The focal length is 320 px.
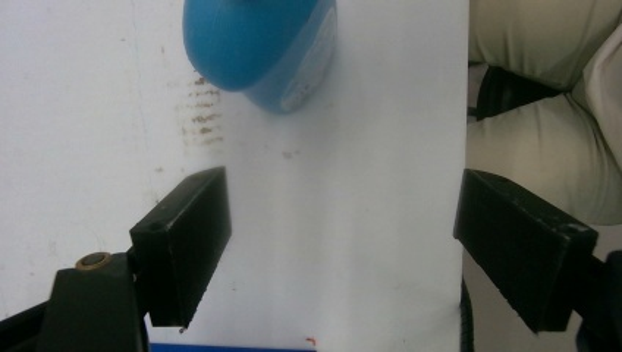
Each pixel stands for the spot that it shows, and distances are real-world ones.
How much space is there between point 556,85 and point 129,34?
1.778 feet

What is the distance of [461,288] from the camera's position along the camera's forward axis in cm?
31.1

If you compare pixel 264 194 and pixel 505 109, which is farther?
pixel 505 109

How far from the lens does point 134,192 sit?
0.313 meters

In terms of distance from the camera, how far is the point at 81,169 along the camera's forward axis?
0.313 m

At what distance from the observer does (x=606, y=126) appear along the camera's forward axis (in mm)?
377

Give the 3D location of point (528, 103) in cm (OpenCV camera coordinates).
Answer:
(31.7, -10.6, 46.0)

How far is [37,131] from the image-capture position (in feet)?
1.019

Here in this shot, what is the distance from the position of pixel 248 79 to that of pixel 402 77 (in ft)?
0.597

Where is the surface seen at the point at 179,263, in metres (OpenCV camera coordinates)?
(-0.031, 0.020, 0.074)

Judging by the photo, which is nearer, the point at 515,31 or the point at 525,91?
the point at 515,31

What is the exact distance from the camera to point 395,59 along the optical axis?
281 mm

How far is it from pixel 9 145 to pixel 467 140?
0.531m

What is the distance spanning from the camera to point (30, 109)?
0.308 metres

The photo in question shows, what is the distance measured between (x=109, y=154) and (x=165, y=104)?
76mm

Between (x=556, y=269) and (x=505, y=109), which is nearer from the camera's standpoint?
(x=556, y=269)

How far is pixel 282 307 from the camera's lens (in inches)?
12.52
